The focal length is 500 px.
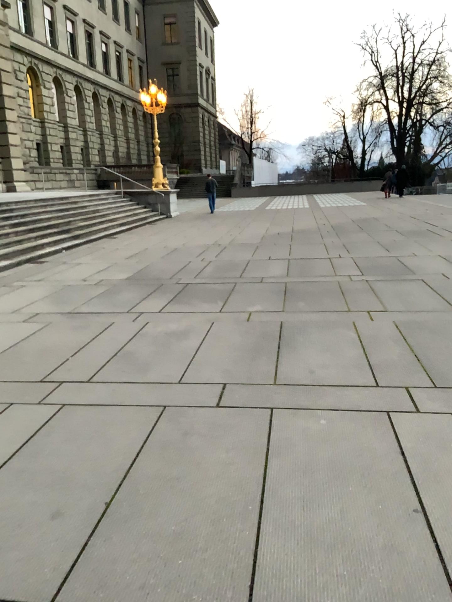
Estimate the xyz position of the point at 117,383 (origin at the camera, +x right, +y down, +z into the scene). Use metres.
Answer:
(-0.84, 0.70, 3.93)

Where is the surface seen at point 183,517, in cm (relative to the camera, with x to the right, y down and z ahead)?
(-19, 103, 232)

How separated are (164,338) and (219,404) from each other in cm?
163

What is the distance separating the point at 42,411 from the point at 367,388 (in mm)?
2305

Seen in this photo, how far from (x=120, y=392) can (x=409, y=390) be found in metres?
2.10

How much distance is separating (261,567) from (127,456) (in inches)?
44.2

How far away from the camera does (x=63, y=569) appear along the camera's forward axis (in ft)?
6.74

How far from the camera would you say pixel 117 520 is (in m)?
2.33

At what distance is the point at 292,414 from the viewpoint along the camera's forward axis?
330 centimetres

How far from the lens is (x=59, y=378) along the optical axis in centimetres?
407

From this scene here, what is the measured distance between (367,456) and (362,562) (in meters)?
0.81

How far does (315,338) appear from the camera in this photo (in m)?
4.79

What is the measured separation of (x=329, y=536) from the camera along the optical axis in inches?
85.0

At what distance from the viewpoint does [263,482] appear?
256 cm

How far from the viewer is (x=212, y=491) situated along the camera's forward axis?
8.23ft

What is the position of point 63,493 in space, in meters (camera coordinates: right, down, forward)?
(-0.82, 1.01, 2.55)

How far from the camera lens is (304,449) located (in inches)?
113
